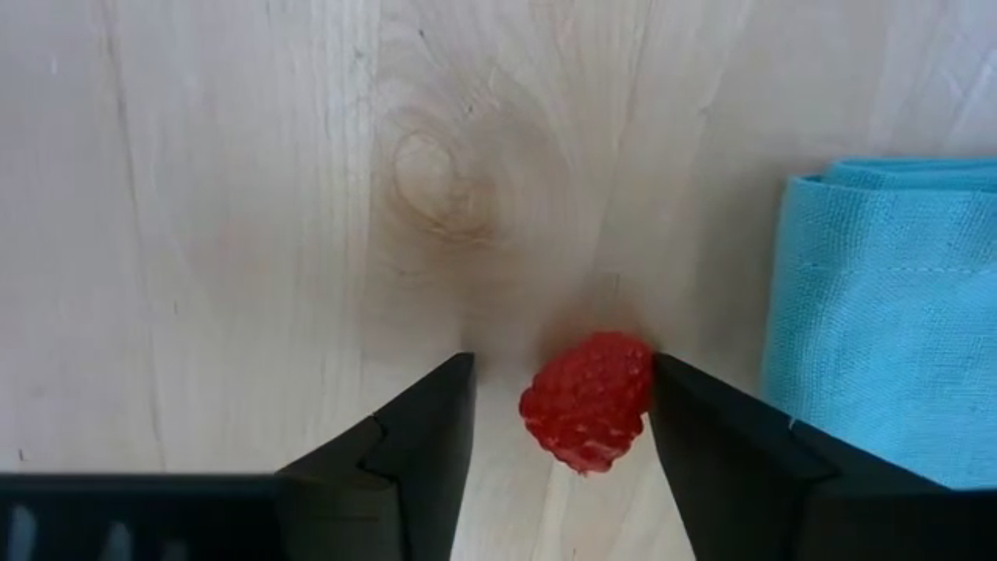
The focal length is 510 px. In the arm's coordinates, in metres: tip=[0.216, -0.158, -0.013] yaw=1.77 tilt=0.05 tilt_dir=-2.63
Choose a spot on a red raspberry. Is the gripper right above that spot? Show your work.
Red raspberry: at (588, 399)
Going straight down, the gripper lands at: (549, 373)
Error right in the picture ≈ 0.007 m
Error up in the picture ≈ 0.000 m
Picture right, in the arm's axes = (cos(yaw), sin(yaw)) = (cos(1.77), sin(1.77)) = (-0.198, 0.980)
Picture up, in the arm's axes = (-sin(yaw), cos(yaw)) = (-0.980, -0.198)
Move = error right × picture right + error up × picture up = 0.007 × (-0.198, 0.980) + 0.000 × (-0.980, -0.198) = (-0.001, 0.007) m
Goal = tip + move = (0.216, -0.158) + (-0.001, 0.007) = (0.215, -0.151) m
Length of the move = √((-0.001)² + 0.007²) = 0.007 m
Lined up (within 0.02 m)? 0.007 < 0.02, so yes
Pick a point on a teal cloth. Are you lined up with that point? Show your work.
Teal cloth: at (880, 318)
Going straight down, the gripper lands at: (549, 373)
Error right in the picture ≈ 0.059 m
Error up in the picture ≈ 0.017 m
Picture right, in the arm's axes = (cos(yaw), sin(yaw)) = (cos(1.77), sin(1.77)) = (-0.198, 0.980)
Picture up, in the arm's axes = (-sin(yaw), cos(yaw)) = (-0.980, -0.198)
Move = error right × picture right + error up × picture up = 0.059 × (-0.198, 0.980) + 0.017 × (-0.980, -0.198) = (-0.028, 0.054) m
Goal = tip + move = (0.216, -0.158) + (-0.028, 0.054) = (0.188, -0.104) m
Length of the move = √((-0.028)² + 0.054²) = 0.061 m
Lined up (within 0.02 m)? 0.061 ≥ 0.02, so no
